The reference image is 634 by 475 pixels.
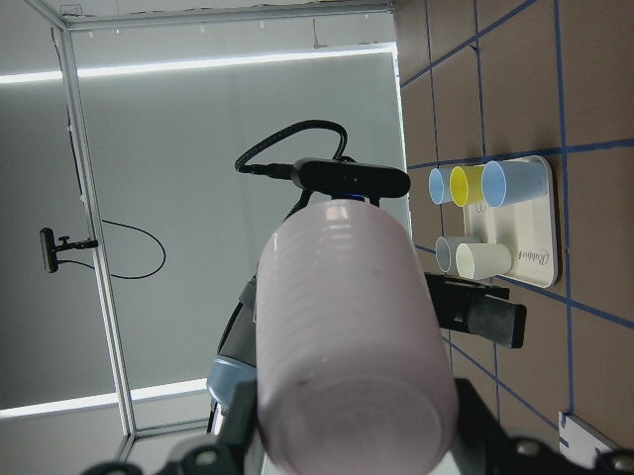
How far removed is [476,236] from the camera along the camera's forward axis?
100.6cm

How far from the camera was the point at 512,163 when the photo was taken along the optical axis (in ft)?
2.416

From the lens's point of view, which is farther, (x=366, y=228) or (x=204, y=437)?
(x=366, y=228)

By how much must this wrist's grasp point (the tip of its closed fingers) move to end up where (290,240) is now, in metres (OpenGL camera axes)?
(-0.023, 0.056, -0.019)

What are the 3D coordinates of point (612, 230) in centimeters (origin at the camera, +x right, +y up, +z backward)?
(39.8, 1.0, -62.3)

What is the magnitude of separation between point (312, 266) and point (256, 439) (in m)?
0.056

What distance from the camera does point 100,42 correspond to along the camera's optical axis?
1.326 m

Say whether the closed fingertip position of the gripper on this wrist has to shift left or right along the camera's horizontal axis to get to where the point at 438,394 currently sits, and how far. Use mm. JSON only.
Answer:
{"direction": "right", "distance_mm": 22}

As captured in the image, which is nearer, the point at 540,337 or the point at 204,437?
the point at 204,437

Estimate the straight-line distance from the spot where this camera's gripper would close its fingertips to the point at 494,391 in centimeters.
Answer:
98.6

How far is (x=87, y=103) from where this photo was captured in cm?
136.4

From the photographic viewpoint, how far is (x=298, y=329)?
5.36 inches

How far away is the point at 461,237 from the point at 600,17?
0.503 metres

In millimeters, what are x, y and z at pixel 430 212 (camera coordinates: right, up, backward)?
(303, 69, -1256)

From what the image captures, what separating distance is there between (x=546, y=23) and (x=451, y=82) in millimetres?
342

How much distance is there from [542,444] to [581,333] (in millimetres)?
710

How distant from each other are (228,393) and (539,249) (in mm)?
602

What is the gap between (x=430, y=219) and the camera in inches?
49.72

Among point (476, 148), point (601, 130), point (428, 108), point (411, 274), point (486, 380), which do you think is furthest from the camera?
point (428, 108)

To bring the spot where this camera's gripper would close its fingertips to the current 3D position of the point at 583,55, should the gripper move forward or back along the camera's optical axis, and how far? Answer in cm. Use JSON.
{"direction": "forward", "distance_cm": 47.2}

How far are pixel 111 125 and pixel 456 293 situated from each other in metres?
1.369

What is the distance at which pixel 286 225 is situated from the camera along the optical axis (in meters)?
0.190

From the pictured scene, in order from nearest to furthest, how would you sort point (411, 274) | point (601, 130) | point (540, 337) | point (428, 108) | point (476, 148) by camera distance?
point (411, 274) < point (601, 130) < point (540, 337) < point (476, 148) < point (428, 108)

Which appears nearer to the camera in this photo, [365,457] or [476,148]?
[365,457]

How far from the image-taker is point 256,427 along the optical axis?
0.449 ft

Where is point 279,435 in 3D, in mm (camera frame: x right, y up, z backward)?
(-11, -56, -129)

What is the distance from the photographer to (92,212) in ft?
4.132
